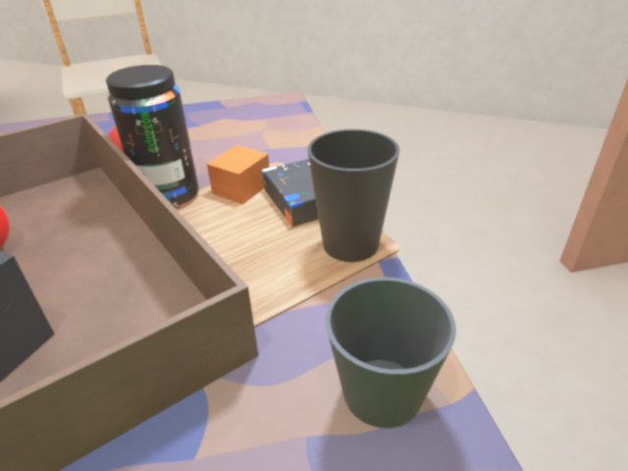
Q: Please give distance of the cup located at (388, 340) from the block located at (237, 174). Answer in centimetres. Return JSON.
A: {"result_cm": 26.4}
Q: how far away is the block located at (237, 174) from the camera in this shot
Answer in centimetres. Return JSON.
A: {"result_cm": 52.3}
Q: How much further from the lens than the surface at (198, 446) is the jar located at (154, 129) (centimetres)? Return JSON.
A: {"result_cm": 16.4}
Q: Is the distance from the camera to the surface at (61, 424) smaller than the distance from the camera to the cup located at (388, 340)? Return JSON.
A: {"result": true}
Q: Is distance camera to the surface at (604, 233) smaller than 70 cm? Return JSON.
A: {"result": false}
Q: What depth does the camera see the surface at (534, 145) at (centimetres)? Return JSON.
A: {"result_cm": 247.0}
